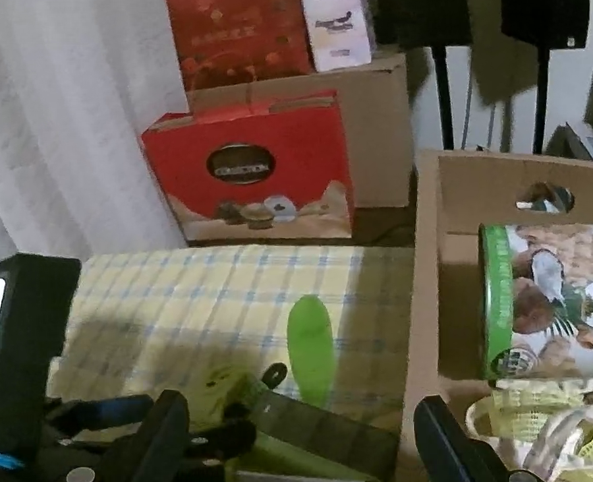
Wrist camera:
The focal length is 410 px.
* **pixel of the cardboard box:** (x=418, y=315)
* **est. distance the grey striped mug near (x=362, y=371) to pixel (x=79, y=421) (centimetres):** Not in this picture.
